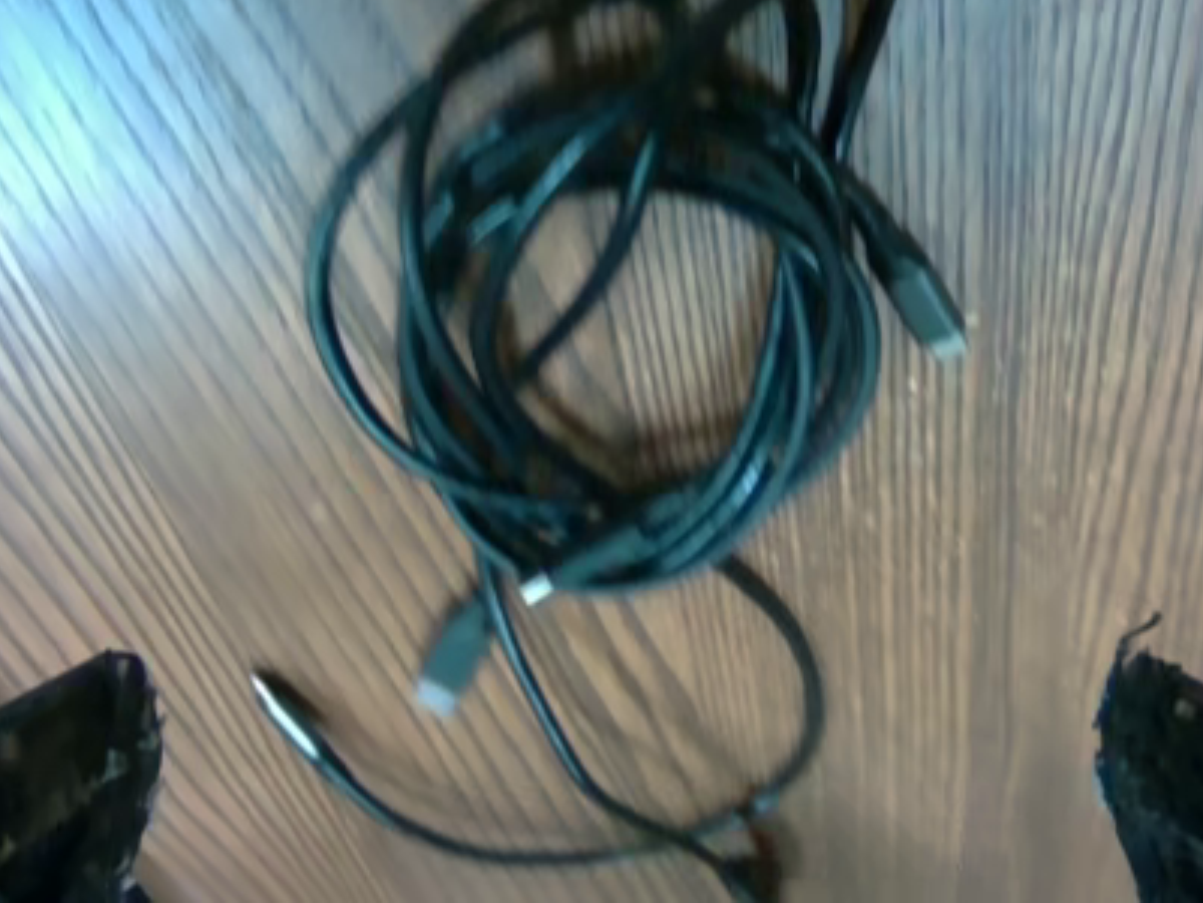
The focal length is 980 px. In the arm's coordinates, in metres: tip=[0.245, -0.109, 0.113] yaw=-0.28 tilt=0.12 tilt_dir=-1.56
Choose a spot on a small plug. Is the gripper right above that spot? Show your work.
Small plug: at (464, 636)
Going straight down, the gripper lands at: (614, 206)
Gap right in the picture ≈ -0.042 m
Gap up in the picture ≈ -0.128 m
Picture right, in the arm's axes = (cos(yaw), sin(yaw)) = (cos(-0.28), sin(-0.28)) = (0.961, -0.276)
Picture up, in the arm's axes = (-sin(yaw), cos(yaw)) = (0.276, 0.961)
Move = gap right × picture right + gap up × picture up = -0.042 × (0.961, -0.276) + (-0.128) × (0.276, 0.961) = (-0.076, -0.111) m
Target = tip + move = (0.245, -0.109) + (-0.076, -0.111) = (0.169, -0.220) m
Distance to move = √((-0.076)² + (-0.111)²) = 0.135 m
Lined up (within 0.02 m)? 0.135 ≥ 0.02, so no
